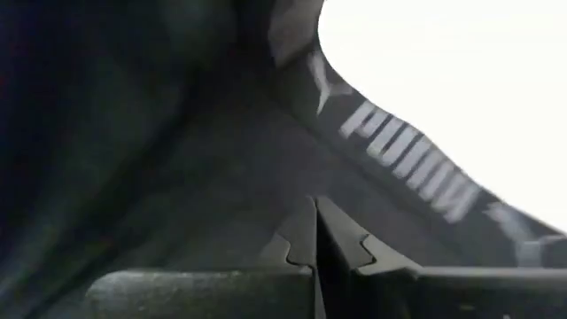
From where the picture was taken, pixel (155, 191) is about 163 mm away.
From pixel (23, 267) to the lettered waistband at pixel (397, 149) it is 207 mm.
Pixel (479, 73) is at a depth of 172 mm.
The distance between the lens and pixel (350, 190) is 159 mm.
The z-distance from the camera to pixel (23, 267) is 144 mm.
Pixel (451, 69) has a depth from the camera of 173 mm.
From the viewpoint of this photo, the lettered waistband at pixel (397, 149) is 163 mm away.
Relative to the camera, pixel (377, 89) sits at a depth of 171 mm.
